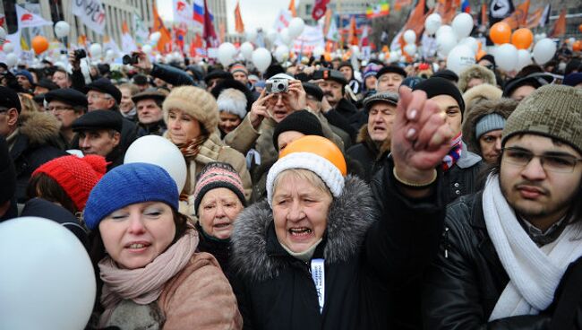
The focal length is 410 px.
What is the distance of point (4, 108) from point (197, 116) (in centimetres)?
169

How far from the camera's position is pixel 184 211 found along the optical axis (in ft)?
10.0

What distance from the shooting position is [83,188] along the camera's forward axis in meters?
2.40

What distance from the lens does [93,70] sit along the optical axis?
35.1 ft

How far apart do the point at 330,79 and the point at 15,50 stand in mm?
11680

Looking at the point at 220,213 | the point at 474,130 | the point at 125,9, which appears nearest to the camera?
the point at 220,213

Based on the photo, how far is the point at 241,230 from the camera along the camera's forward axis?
1981 mm

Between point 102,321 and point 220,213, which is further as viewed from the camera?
point 220,213

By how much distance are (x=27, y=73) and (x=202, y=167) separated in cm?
846

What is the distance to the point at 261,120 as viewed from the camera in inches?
157

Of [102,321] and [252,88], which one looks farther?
[252,88]

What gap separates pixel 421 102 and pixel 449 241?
72 cm

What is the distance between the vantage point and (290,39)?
575 inches

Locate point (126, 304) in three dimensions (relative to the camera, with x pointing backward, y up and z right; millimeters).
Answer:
(-1642, -555, -654)

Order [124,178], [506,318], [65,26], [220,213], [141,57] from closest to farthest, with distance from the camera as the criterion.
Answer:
[506,318] → [124,178] → [220,213] → [141,57] → [65,26]

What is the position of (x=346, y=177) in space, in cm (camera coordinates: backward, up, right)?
(-211, -6, 29)

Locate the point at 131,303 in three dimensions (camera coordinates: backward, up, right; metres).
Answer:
(-1.64, -0.55, -0.64)

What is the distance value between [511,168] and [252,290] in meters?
1.20

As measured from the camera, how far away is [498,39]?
10.2 m

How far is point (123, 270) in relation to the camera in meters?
1.66

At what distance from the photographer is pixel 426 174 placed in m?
1.32

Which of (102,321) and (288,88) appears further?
(288,88)

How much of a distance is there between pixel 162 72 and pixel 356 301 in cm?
434
